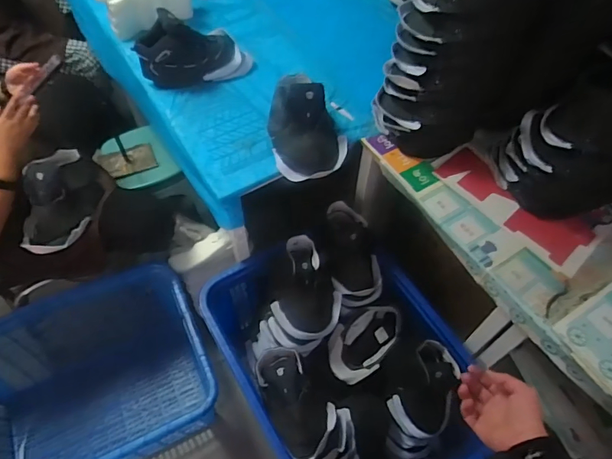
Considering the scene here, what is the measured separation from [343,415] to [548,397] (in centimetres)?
98.1

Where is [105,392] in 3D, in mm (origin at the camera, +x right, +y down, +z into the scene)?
(-711, 578, 1600)

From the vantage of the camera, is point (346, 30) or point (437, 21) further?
point (346, 30)

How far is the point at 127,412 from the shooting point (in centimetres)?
156.7

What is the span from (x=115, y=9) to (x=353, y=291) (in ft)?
3.673

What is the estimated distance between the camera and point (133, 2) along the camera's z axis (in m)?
1.375

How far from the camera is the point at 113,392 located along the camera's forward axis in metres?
1.607

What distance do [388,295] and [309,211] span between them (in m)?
0.388

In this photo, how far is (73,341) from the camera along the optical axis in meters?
1.521

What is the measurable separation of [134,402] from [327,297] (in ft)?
2.706

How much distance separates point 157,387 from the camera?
5.249 feet

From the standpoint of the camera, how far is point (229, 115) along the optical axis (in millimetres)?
1245

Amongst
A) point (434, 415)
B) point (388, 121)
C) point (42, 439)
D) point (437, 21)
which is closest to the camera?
point (437, 21)

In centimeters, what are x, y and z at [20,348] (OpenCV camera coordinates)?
(-91.6, 38.1, 145.0)

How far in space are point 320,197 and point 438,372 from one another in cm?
61.1

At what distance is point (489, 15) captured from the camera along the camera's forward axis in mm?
901

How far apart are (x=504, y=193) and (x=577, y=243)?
0.661 ft

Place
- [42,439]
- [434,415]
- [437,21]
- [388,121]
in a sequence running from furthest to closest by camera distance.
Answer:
[42,439]
[434,415]
[388,121]
[437,21]

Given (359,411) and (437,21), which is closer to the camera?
(437,21)

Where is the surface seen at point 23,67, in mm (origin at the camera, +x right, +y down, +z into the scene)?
(-774, -443, 1238)

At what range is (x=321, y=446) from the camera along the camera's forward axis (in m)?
1.138

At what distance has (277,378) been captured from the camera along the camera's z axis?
116.3 cm

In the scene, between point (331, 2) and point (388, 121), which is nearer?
point (388, 121)
